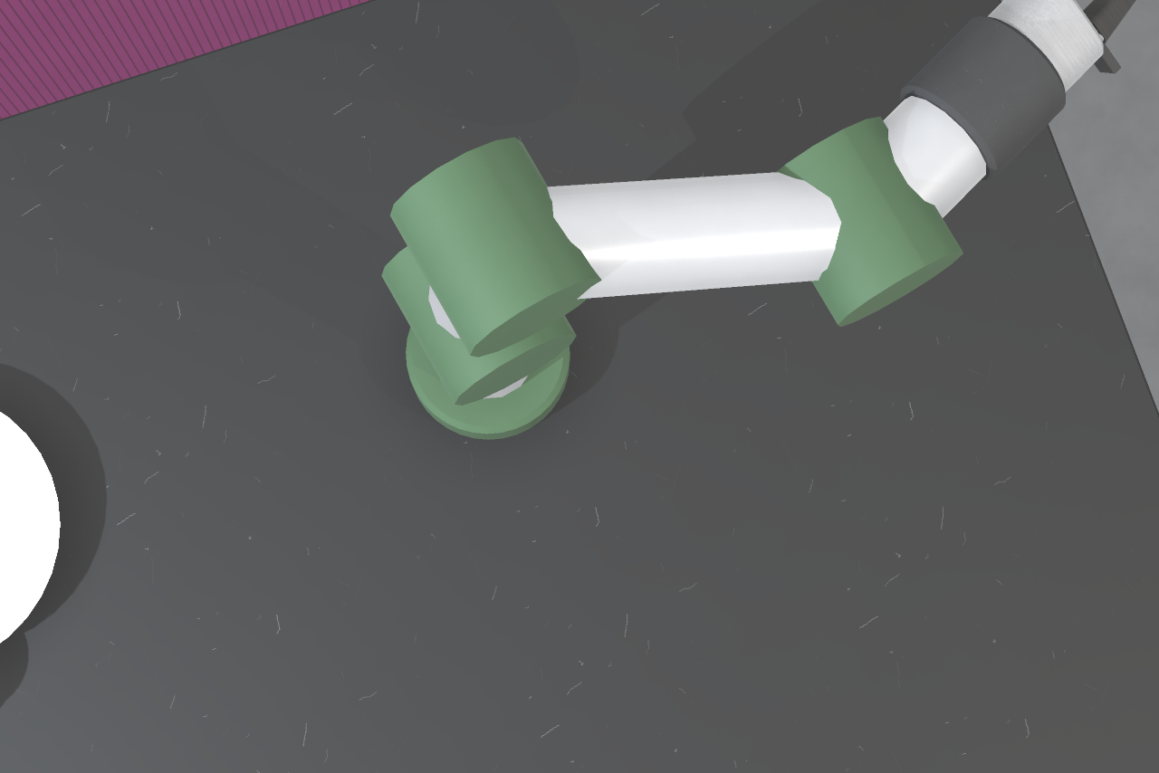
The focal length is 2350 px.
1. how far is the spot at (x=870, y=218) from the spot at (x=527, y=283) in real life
~0.20 metres.
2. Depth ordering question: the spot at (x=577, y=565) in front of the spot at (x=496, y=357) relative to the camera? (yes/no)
No.
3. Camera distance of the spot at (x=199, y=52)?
~2.22 metres.
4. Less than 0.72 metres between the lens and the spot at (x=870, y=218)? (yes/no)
No.
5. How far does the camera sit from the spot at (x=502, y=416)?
~1.52 metres.
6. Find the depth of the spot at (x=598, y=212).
~1.25 metres.
